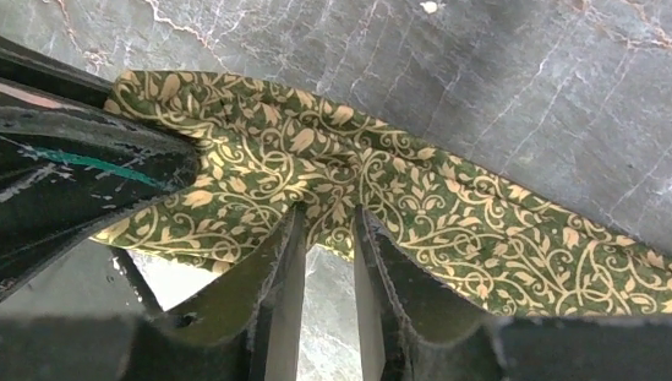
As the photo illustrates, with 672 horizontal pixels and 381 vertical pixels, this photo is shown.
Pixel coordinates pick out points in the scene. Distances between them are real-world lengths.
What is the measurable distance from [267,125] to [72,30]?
0.136m

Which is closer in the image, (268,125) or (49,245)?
(49,245)

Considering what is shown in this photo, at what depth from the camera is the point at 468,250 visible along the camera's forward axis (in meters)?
0.151

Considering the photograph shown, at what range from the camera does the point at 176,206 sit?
13.6 cm

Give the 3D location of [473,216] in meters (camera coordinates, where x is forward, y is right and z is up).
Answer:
(0.149, 0.038, -0.007)

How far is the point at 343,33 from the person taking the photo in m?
0.168

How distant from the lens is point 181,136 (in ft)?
0.403

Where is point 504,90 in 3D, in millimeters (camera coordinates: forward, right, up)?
(150, 48, 29)

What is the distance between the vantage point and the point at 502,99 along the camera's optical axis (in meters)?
0.151

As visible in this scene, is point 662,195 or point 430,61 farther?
point 430,61

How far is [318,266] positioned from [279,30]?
0.083 metres

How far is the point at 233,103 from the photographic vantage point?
131mm

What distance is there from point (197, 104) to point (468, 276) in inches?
3.45

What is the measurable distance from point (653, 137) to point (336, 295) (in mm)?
108

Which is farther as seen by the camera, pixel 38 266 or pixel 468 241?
pixel 468 241

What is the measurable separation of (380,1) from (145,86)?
81mm

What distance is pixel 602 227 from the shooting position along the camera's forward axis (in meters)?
0.143

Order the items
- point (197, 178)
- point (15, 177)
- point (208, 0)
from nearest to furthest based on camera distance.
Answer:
1. point (15, 177)
2. point (197, 178)
3. point (208, 0)

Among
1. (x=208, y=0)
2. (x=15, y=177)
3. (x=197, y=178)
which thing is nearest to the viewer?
(x=15, y=177)

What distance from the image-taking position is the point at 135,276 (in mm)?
229

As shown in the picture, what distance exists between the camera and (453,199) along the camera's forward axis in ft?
0.495

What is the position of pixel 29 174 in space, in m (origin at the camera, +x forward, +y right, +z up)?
(0.097, -0.057, 0.003)

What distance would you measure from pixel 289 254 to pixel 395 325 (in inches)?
1.66
